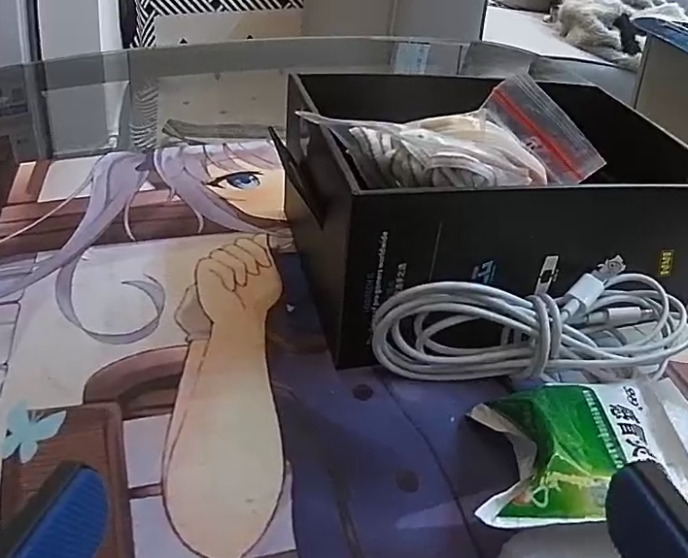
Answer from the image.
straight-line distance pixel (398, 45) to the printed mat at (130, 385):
0.549 m.
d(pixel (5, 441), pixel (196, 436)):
0.070 m.
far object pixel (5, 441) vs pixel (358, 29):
Pixel (358, 29).
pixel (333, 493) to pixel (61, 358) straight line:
0.118 m.
